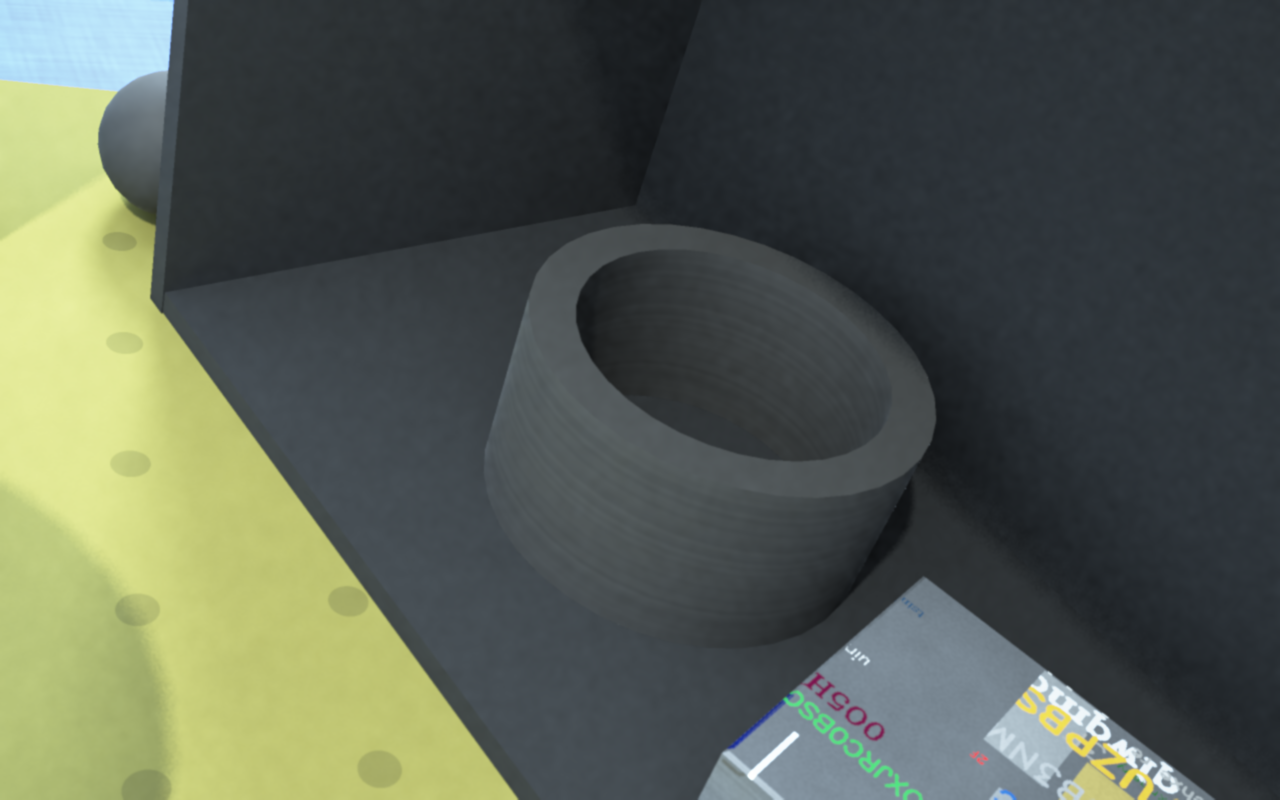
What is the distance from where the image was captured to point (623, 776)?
0.279 m

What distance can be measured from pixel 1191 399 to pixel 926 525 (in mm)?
77

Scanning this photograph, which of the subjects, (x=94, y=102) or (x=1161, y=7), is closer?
(x=1161, y=7)

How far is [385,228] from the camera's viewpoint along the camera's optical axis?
15.28 inches

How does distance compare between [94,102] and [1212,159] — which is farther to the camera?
[94,102]

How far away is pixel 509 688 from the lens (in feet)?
0.946

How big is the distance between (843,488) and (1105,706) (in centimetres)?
9.8

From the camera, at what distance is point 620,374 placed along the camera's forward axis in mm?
368

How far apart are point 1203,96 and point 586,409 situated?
15.0 cm

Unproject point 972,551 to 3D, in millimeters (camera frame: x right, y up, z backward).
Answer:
(87, -40, -365)

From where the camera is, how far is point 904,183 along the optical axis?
0.369 m

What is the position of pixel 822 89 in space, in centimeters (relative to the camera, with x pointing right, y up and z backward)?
(5.0, 8.5, -38.2)

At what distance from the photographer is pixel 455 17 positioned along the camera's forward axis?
13.98 inches

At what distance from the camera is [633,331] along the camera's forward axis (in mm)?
359

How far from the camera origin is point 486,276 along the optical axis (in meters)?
0.399

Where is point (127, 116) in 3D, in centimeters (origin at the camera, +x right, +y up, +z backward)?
(-13.3, 7.4, -36.3)

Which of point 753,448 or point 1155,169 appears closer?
point 1155,169

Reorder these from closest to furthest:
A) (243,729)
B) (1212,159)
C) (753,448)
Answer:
(243,729), (1212,159), (753,448)

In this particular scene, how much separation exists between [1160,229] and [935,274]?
0.213 feet

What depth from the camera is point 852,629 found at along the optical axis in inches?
12.99

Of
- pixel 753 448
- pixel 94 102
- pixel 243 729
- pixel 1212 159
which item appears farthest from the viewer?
pixel 94 102

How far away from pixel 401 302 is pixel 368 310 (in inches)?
0.41

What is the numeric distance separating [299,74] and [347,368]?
0.072m
